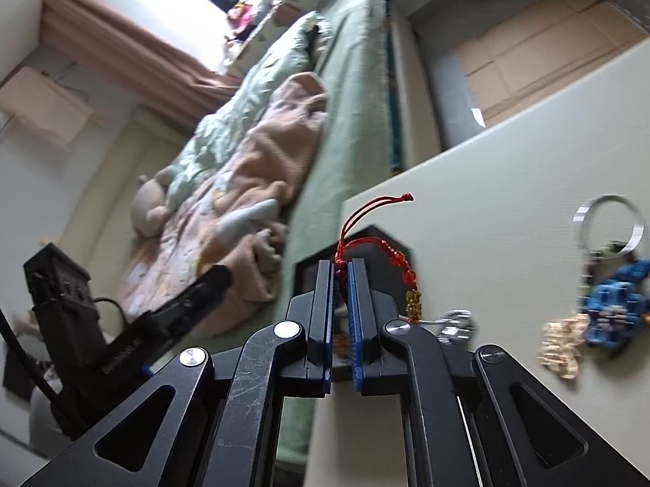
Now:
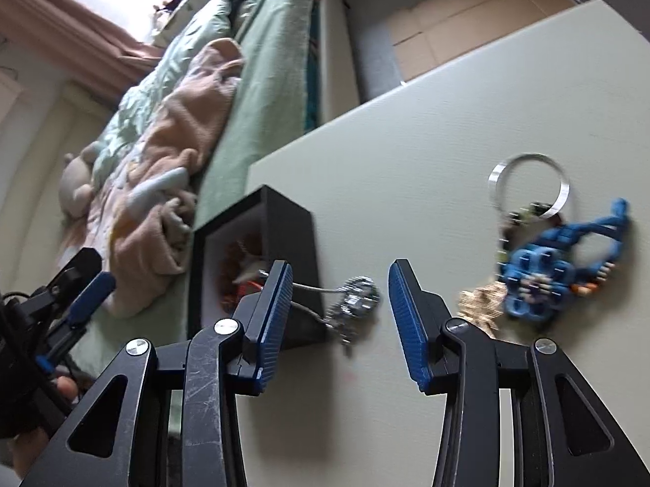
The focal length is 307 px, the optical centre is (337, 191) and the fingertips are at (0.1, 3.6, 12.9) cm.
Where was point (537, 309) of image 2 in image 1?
[613, 336]
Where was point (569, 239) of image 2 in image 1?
[641, 274]
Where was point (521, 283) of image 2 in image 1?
[600, 314]
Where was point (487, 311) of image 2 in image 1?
[570, 340]
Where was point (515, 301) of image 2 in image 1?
[595, 330]
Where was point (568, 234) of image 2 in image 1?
[640, 269]
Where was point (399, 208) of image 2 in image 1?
[492, 246]
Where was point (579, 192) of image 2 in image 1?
out of view
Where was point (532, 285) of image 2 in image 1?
[609, 316]
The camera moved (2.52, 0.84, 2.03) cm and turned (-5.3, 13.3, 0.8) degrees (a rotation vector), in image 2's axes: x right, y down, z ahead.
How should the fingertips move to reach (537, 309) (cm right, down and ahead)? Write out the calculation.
In image 1: (613, 336)
Lens distortion: too large to triangulate
Depth ~ 12.2 cm
Right of the camera ~ 10.1 cm
Down from the camera ~ 6.0 cm
From the fingertips = (right, down, depth) - fingertips = (10.1, 6.0, 12.2) - (0.1, 3.6, 12.9) = (10.0, 2.4, -0.7) cm
Between the fingers? no
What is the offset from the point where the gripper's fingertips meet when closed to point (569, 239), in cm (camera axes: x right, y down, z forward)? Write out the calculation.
In image 1: (641, 274)
Lens distortion: too large to triangulate
Depth ~ 12.5 cm
Right of the camera ~ 12.2 cm
Down from the camera ~ 2.5 cm
From the fingertips = (right, down, depth) - fingertips = (12.2, 2.5, 12.5) - (0.1, 3.6, 12.9) = (12.1, -1.1, -0.4) cm
Between the fingers? no
